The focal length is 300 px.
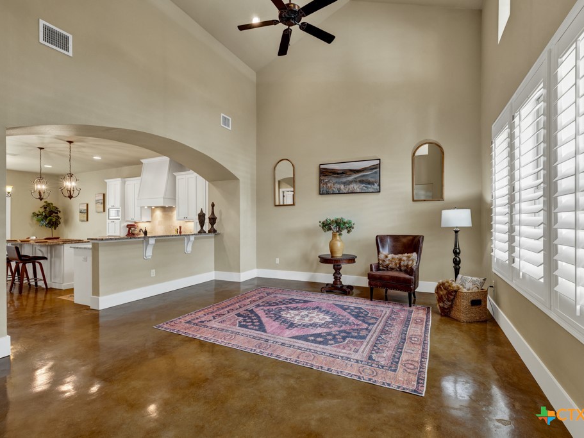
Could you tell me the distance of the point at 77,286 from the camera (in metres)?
4.70

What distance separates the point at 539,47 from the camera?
219 centimetres

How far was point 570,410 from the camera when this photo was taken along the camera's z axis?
5.55 feet

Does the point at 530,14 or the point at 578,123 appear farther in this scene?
the point at 530,14

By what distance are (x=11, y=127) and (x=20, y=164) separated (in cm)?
781

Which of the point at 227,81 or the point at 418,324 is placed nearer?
the point at 418,324

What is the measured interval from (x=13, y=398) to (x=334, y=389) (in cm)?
230

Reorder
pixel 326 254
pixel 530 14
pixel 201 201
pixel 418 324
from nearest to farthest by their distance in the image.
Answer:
pixel 530 14
pixel 418 324
pixel 326 254
pixel 201 201

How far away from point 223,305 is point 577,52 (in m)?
4.38

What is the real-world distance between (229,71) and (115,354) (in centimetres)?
520

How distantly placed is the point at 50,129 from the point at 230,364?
3226mm

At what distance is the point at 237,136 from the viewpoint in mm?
6078

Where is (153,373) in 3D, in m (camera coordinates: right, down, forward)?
(-1.14, 1.27, 2.48)

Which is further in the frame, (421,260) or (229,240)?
(229,240)

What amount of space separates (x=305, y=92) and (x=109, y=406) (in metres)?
5.77

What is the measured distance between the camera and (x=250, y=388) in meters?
2.22

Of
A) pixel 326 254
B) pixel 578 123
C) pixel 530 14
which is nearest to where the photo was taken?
pixel 578 123

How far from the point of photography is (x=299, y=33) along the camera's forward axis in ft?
19.4

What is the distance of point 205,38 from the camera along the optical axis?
533 centimetres

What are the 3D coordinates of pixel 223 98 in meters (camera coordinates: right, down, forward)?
(-1.31, -2.32, 5.74)

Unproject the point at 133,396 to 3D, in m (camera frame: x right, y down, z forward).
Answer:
(-1.13, 1.27, 2.15)

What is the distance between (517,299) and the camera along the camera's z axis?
2.80 metres

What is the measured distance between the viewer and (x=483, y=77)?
14.4 ft
